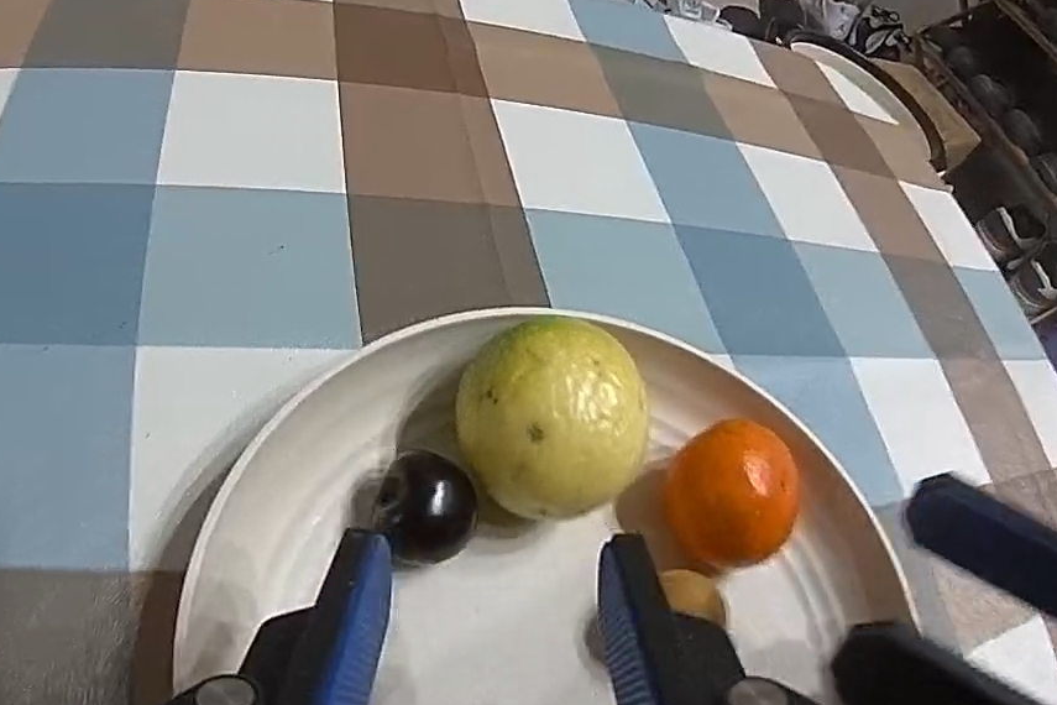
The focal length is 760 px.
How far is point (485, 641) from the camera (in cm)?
18.4
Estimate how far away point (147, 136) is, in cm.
24.9
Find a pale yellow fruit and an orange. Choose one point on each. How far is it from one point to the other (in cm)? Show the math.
Pale yellow fruit: at (549, 402), depth ≈ 17.5 cm
Orange: at (734, 480), depth ≈ 19.6 cm
Difference across the image ≈ 5.7 cm
Depth difference = 19.6 - 17.5 = 2.1 cm
Straight-line distance = √(difference across the image² + depth difference²) = √(5.7² + 2.1²) = 6.1 cm
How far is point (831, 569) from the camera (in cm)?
21.3
